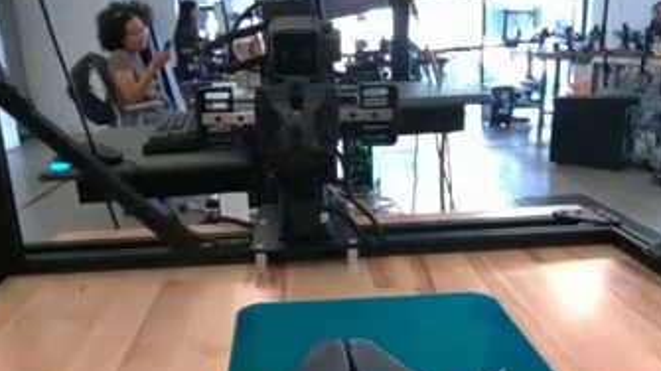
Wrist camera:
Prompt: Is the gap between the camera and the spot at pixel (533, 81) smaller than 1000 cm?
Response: yep

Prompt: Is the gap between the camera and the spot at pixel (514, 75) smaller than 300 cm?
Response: nope

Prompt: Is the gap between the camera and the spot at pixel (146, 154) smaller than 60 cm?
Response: nope

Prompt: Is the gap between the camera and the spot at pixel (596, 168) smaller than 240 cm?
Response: nope

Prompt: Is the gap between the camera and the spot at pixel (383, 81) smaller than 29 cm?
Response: nope

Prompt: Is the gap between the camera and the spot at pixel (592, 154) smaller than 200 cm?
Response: nope

